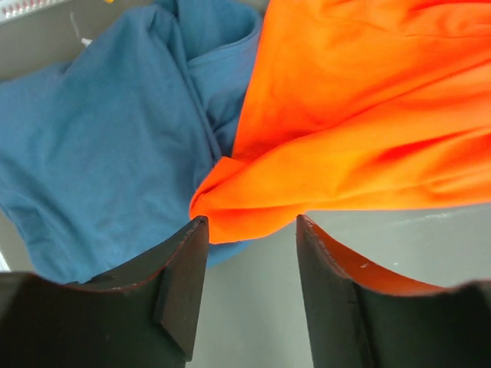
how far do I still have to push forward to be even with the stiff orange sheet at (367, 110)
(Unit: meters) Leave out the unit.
0.107
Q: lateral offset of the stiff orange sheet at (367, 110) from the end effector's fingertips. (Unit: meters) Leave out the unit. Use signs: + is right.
0.087
